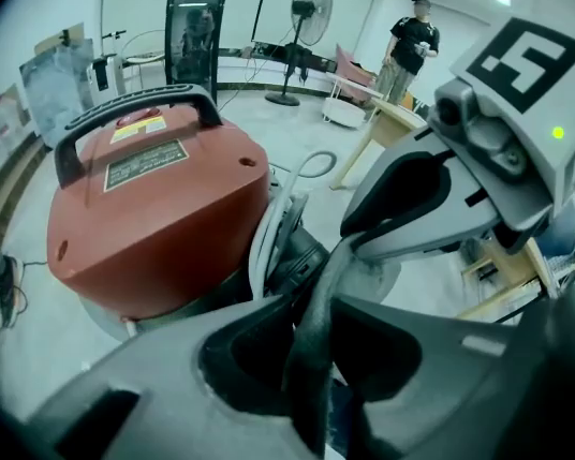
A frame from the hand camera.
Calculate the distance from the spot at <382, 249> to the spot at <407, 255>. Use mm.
18 millimetres
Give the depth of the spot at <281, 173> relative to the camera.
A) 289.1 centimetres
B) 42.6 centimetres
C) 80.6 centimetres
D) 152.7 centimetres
C
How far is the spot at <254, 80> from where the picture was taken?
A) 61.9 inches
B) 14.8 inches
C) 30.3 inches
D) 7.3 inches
A
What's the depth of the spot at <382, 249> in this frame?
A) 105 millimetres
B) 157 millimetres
A
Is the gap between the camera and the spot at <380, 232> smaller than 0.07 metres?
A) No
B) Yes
A
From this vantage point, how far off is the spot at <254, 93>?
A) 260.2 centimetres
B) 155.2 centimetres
B
